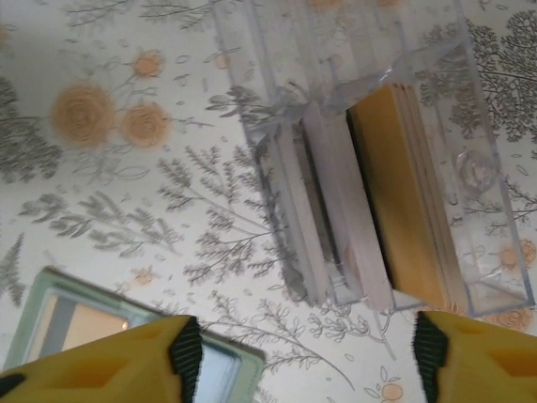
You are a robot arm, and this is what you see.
<question>Does the end effector need a leftward or rightward shift to align with the cards?</question>
<answer>Right.</answer>
<question>How much more forward travel do the fingers need to be level with the cards (millimeters)?</question>
<answer>61 millimeters.</answer>
